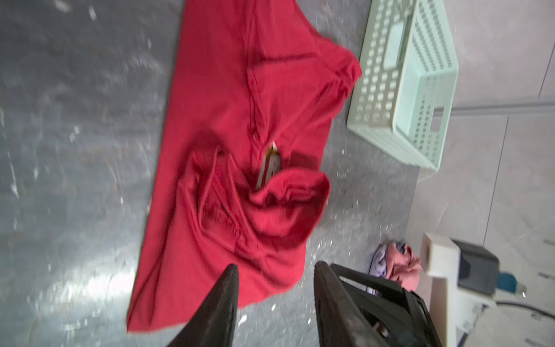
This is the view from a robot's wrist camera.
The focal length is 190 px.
The point at x=401, y=299 and the point at x=295, y=275 differ in depth, and the closer of them is the point at x=401, y=299.
The point at x=469, y=230 and the point at x=347, y=174 differ in depth, and the closer of them is the point at x=347, y=174.
The point at x=215, y=175 and the point at x=467, y=167 differ in depth, and the closer of them is the point at x=215, y=175.
